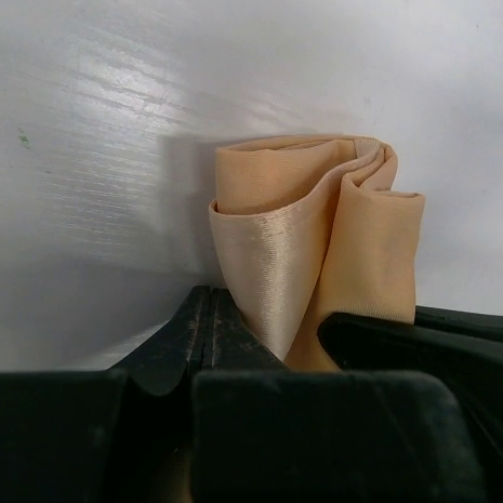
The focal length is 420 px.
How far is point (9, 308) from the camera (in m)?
0.116
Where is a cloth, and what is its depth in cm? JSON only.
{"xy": [315, 237], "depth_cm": 12.4}
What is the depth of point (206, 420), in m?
0.032
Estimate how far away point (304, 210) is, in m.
0.118
